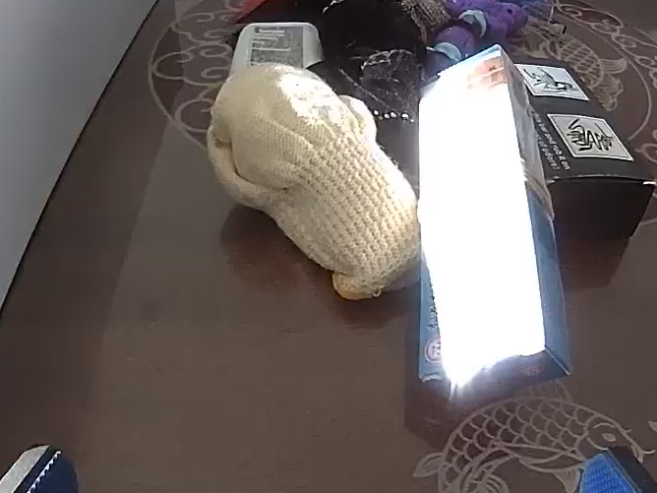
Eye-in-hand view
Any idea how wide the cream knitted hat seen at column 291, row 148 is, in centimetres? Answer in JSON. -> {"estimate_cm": 5.5}
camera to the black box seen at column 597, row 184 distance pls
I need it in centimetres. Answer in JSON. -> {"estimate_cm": 21.3}
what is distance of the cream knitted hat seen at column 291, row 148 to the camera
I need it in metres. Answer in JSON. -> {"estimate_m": 0.207}
